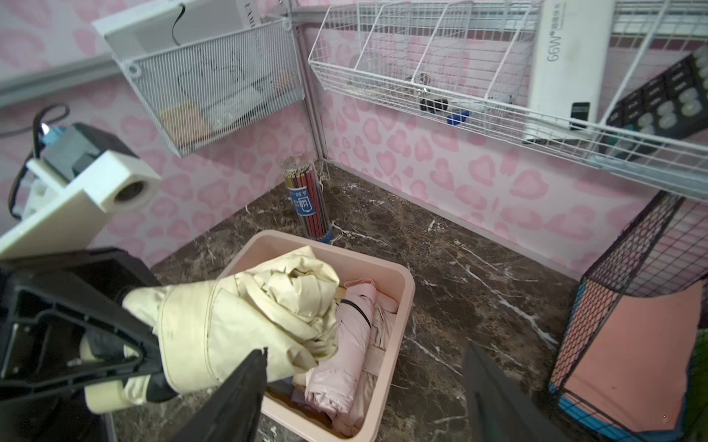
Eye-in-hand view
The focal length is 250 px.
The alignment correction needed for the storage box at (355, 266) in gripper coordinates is 0.001 m to the left and 0.150 m down.
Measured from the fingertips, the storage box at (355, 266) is 0.306 m away.
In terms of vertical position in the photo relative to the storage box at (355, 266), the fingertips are further down.
